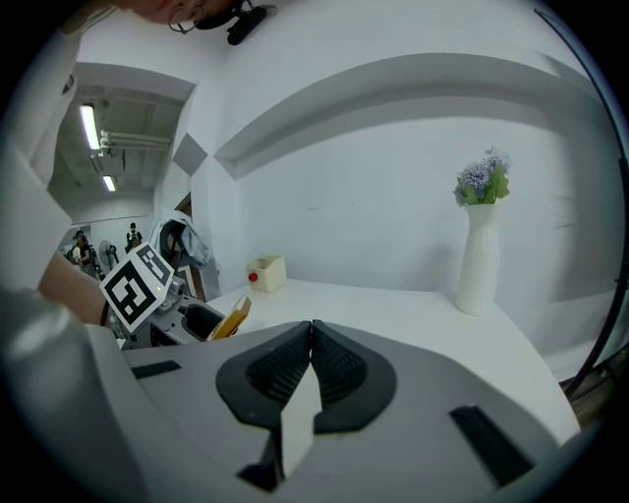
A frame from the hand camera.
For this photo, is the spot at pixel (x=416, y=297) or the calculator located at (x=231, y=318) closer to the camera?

calculator located at (x=231, y=318)

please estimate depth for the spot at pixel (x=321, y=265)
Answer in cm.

64.9

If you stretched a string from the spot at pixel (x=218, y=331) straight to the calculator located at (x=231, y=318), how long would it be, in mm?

25

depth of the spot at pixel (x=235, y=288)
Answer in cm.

93.3

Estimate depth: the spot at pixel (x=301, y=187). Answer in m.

0.641

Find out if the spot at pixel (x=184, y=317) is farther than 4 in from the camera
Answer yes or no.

yes

